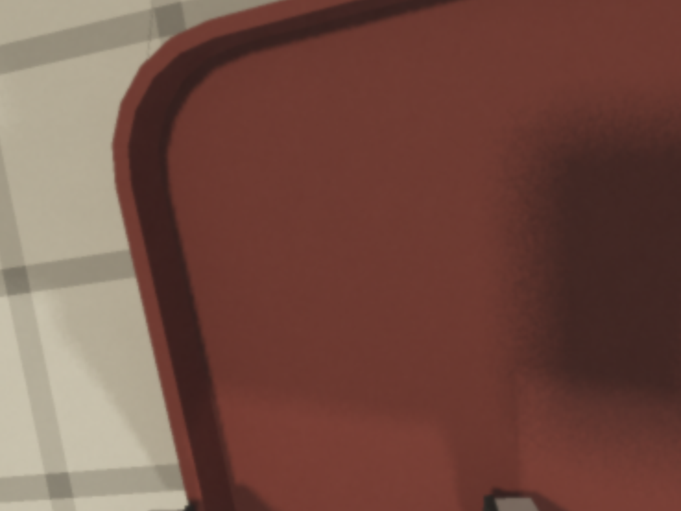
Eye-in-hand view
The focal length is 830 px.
**How far is the tray at [657, 270] from where the picture was taken?
(a) 219 millimeters
(b) 113 millimeters
(c) 59 millimeters**
b

**Quick sanity check: the spot at [320, 69] more than 70 millimeters out from the camera?
(a) Yes
(b) No**
a

**Please report the distance between the lens and the spot at [13, 50].
(a) 133 millimeters
(b) 239 millimeters**
a

**For this image, determine the depth of the spot at [76, 316].
(a) 61 millimeters
(b) 138 millimeters
(c) 92 millimeters
(d) 41 millimeters**
b

**Find the depth of the spot at [237, 332].
(a) 129 millimeters
(b) 271 millimeters
(c) 61 millimeters
(d) 29 millimeters**
a

**Check whether the distance from the camera to the spot at [358, 58] is below 64 millimeters.
(a) Yes
(b) No**
b

**Let me know the depth of the spot at [244, 275].
(a) 64 millimeters
(b) 127 millimeters**
b

